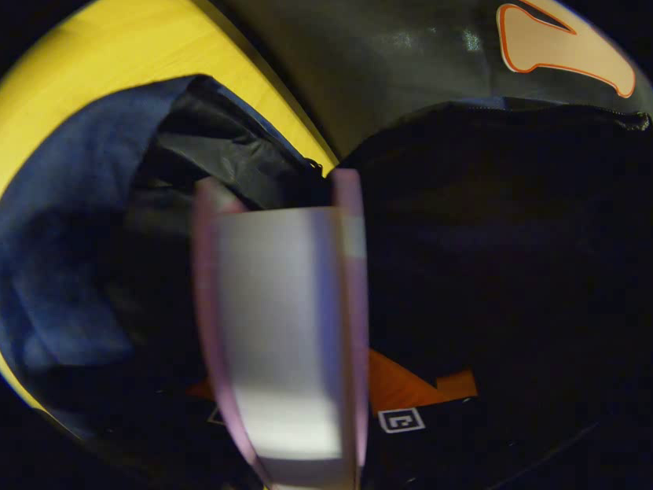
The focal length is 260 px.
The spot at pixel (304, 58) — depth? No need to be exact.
25 centimetres
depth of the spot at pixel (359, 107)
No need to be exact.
32 centimetres
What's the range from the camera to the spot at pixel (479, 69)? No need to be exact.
20 centimetres
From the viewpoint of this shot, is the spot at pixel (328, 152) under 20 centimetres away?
no
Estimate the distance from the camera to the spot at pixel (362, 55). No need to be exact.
23 centimetres
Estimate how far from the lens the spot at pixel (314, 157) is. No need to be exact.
41 centimetres
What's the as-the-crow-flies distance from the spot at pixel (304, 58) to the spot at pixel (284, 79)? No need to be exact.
7 centimetres
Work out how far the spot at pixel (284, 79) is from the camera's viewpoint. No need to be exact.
30 centimetres
